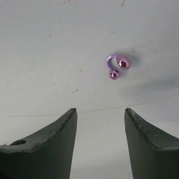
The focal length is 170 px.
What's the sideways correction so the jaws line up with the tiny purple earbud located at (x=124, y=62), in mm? 27 millimeters to the right.
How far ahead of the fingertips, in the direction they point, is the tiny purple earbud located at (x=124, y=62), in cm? 7 centimeters.
